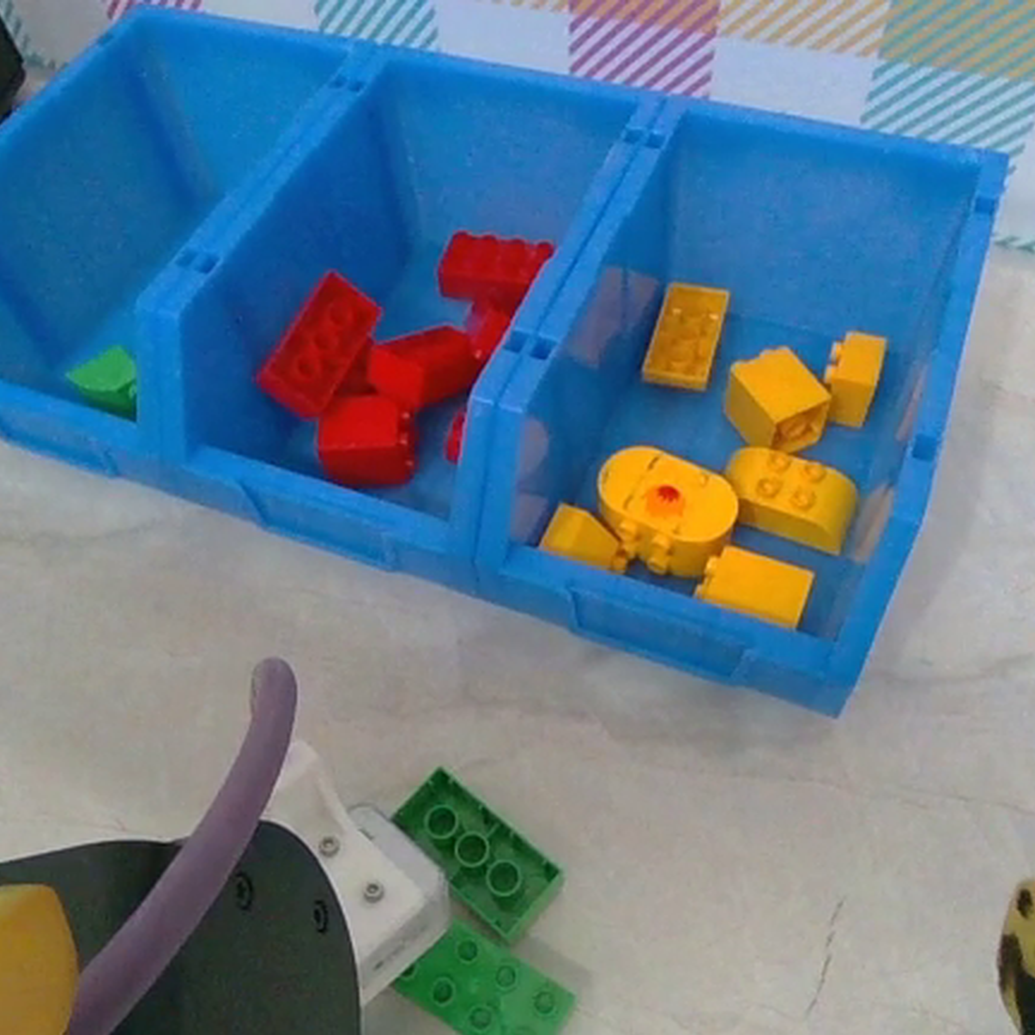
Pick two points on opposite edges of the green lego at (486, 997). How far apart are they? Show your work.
Physical span ≈ 3.0 cm
Edge pixels: (462, 1033), (514, 958)
Span in pixels = sqrt((514 - 462)^2 + (1033 - 958)^2) = 91 px
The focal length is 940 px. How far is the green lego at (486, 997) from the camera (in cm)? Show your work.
Depth = focal length * physical span / span in pixels = 940 * 3.0 / 91 = 31.0 cm
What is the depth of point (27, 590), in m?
0.451
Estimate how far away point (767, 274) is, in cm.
47.7
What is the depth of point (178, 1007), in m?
0.132
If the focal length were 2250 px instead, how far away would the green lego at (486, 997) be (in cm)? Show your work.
Depth = focal length * physical span / span in pixels = 2250 * 3.0 / 91 = 74.2 cm
